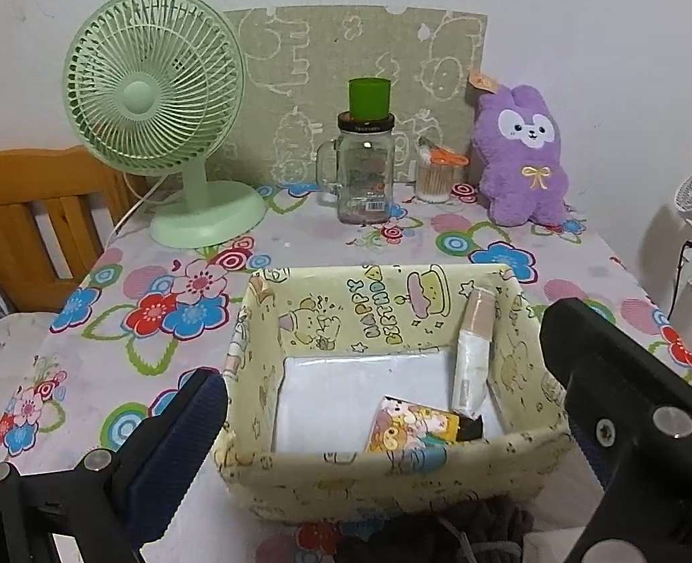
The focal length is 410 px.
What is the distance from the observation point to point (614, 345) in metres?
0.064

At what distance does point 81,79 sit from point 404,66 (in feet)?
1.457

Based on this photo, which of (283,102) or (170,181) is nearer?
(283,102)

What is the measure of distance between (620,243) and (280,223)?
69.8cm

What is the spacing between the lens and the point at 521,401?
0.250 meters

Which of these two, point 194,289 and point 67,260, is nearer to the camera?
point 194,289

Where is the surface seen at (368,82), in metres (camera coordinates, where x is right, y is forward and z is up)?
(0.023, 0.455, 0.239)

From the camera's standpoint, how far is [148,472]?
0.233 feet

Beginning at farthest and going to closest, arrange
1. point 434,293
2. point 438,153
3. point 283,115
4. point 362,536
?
point 283,115 → point 438,153 → point 434,293 → point 362,536

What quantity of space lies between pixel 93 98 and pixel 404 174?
0.481 m

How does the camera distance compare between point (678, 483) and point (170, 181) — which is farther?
point (170, 181)

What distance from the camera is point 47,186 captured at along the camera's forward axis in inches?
23.86

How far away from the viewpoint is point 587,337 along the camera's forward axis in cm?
7.2

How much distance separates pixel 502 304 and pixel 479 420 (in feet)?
0.289

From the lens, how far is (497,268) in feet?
0.975

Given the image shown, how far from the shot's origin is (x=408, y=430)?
257 millimetres

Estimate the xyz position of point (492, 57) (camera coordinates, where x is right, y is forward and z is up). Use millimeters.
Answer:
(217, 532, 342)

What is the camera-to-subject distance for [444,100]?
22.74 inches

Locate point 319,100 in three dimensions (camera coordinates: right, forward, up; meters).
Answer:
(-0.045, 0.579, 0.272)

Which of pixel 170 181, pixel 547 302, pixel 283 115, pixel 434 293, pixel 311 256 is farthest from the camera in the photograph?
pixel 170 181

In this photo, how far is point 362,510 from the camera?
0.720ft

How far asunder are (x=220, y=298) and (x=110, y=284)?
158 millimetres

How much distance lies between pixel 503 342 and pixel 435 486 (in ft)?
0.417
